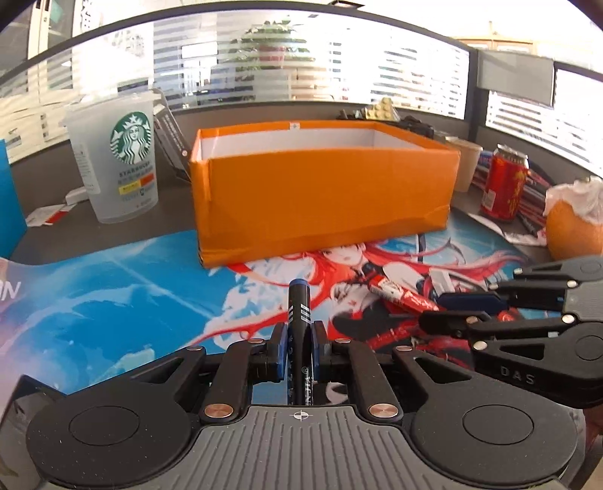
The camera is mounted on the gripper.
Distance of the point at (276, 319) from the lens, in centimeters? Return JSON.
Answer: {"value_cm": 20.7}
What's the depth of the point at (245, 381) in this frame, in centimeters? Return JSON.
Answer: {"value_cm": 7.2}
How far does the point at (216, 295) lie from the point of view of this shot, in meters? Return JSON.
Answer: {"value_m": 0.227}
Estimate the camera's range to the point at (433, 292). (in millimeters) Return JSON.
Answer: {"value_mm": 232}
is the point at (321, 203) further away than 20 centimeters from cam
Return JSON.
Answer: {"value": true}
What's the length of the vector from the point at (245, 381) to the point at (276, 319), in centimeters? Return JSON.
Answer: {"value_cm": 13.5}
